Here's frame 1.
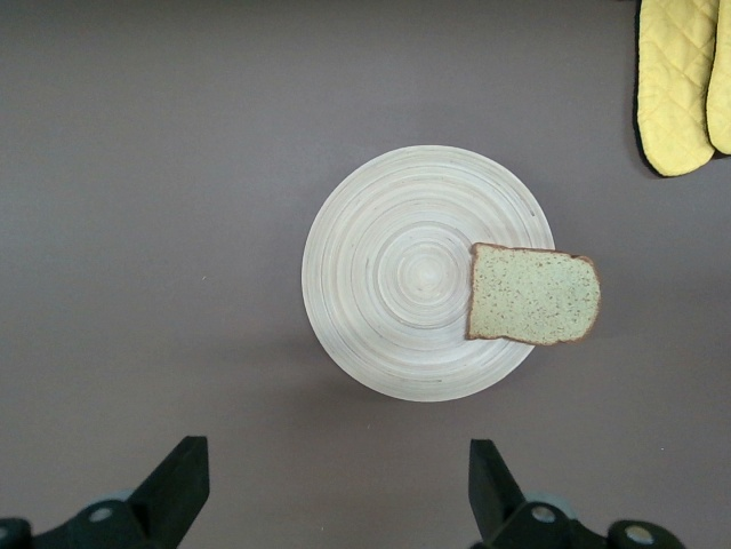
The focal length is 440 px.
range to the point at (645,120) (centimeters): 53
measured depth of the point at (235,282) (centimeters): 55
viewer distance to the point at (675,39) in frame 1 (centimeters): 52
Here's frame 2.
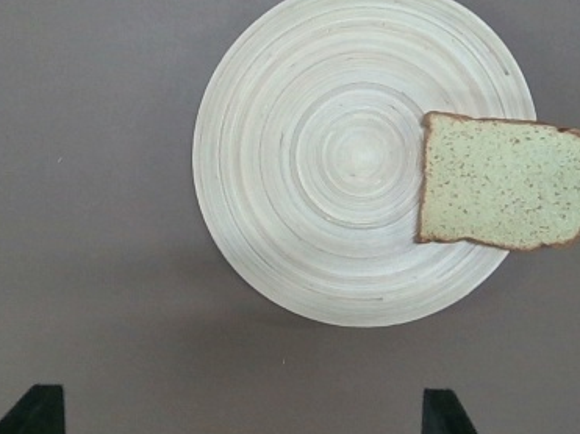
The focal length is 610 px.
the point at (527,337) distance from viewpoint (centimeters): 59
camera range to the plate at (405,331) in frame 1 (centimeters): 54
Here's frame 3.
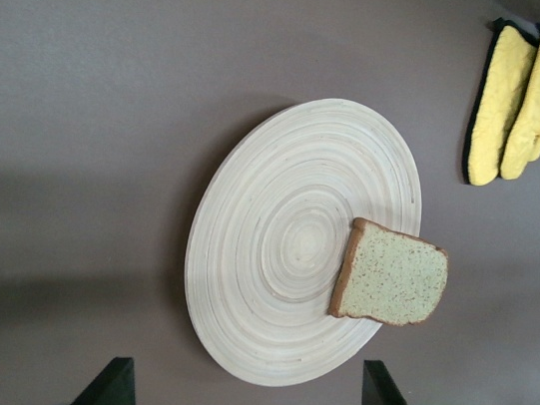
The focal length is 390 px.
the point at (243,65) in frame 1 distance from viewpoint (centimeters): 53
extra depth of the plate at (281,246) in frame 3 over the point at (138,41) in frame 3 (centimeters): 10
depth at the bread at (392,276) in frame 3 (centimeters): 45
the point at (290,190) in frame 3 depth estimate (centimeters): 38
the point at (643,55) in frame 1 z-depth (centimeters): 52
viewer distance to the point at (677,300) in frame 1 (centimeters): 56
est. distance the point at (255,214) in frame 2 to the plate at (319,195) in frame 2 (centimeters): 6
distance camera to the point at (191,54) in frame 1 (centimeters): 53
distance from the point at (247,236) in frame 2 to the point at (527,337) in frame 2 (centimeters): 29
